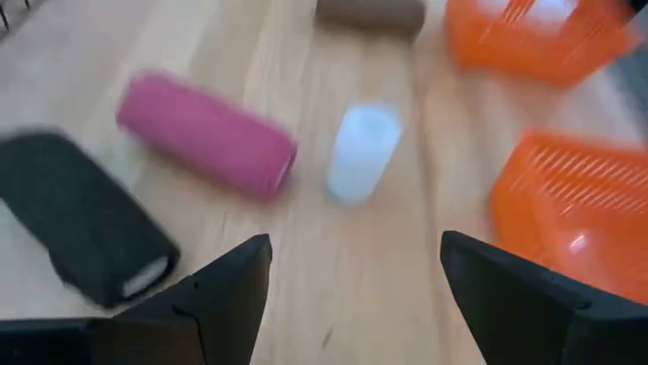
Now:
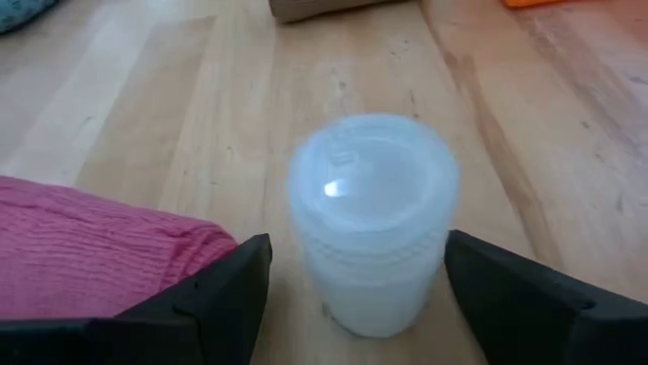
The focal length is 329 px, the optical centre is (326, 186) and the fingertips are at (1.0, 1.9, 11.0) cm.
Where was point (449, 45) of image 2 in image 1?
[417, 80]
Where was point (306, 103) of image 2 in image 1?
[325, 88]
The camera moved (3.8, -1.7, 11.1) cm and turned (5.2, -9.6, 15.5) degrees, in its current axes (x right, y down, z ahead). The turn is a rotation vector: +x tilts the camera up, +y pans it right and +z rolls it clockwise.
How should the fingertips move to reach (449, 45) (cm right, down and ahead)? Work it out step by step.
In image 1: (417, 80)
Lens distortion: small
Without the rotation = (417, 80) rotated by (-5.2, 9.6, -15.5) degrees = (446, 79)
Parallax in y = 79 - 45 = 34 px
Pixels from centre = 79 - 186 = -107 px
Depth = (focal length * move down - pixels from centre * move ahead) / parallax = (329 * (-1.7) - (-107) * 11.1) / 34 = (-559.3 - (-1187.7)) / 34 = 628.4 / 34 = 18.5 cm
Right of the camera = (x - centre x) * depth / focal length = (449 - 326) * 18.5 / 329 = 6.9 cm
Down from the camera = (y - centre y) * depth / focal length = (45 - 186) * 18.5 / 329 = -7.9 cm
From the fingertips = (right, down, depth) - fingertips = (6.9, -7.9, 18.5) - (1.0, 1.9, 11.0) = (5.9, -9.8, 7.5) cm
Between the fingers? no
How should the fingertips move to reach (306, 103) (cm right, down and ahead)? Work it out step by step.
In image 1: (325, 88)
Lens distortion: small
Without the rotation = (325, 88) rotated by (-5.2, 9.6, -15.5) degrees = (357, 115)
Parallax in x = 357 - 306 = 51 px
Pixels from centre = 357 - 326 = 31 px
Depth = (focal length * move right - pixels from centre * move ahead) / parallax = (329 * 3.8 - 31 * 11.1) / 51 = (1250.2 - 344.1) / 51 = 906.1 / 51 = 17.8 cm
Right of the camera = (x - centre x) * depth / focal length = (306 - 326) * 17.8 / 329 = -1.1 cm
Down from the camera = (y - centre y) * depth / focal length = (103 - 186) * 17.8 / 329 = -4.5 cm
From the fingertips = (right, down, depth) - fingertips = (-1.1, -4.5, 17.8) - (1.0, 1.9, 11.0) = (-2.1, -6.4, 6.8) cm
Between the fingers? no
